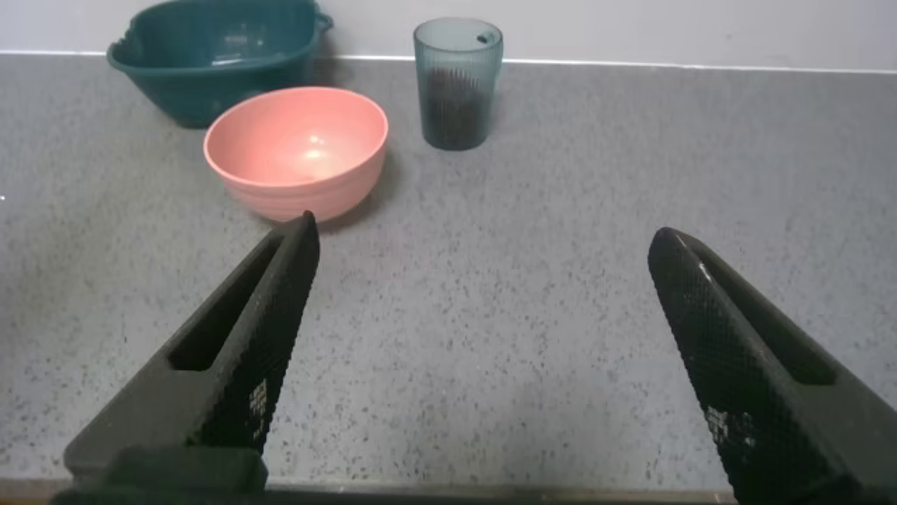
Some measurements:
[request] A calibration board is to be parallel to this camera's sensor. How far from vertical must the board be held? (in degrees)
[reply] 46 degrees.
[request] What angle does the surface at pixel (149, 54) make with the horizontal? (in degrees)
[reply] 74 degrees.
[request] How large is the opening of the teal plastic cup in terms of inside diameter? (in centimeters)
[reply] 7.8 centimetres.
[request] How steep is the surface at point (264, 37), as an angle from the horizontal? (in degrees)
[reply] 68 degrees.
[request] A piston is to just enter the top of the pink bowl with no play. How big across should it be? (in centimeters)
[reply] 13.7 centimetres.
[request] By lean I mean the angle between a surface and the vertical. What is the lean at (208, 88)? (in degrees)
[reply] 20 degrees.
